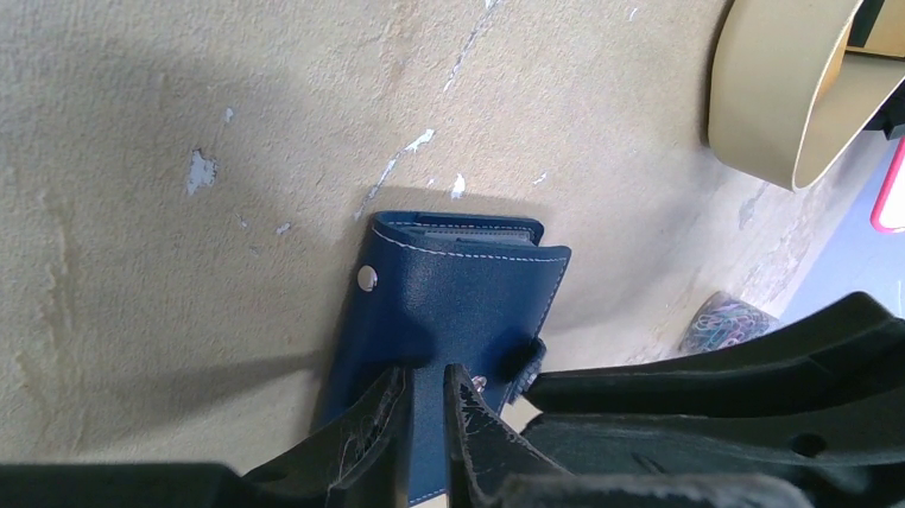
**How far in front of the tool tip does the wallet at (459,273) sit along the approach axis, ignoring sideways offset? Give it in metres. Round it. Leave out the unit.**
0.02

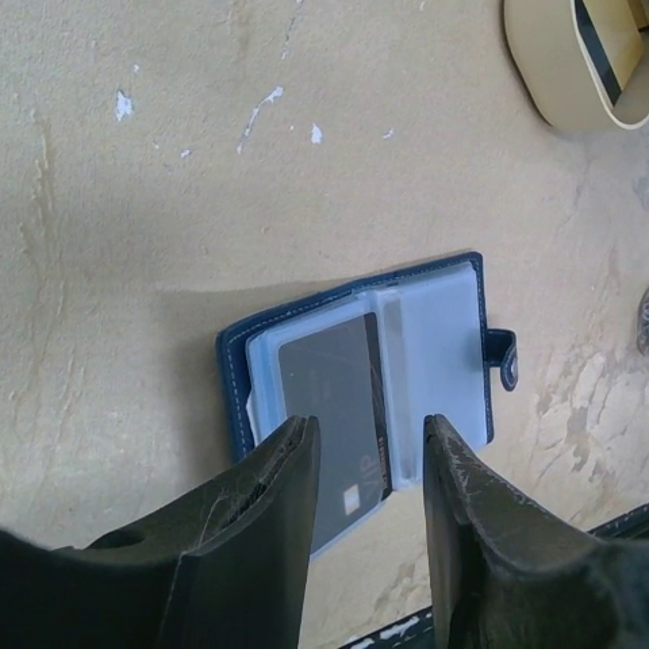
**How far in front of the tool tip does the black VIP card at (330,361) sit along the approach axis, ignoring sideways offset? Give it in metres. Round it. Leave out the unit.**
0.06

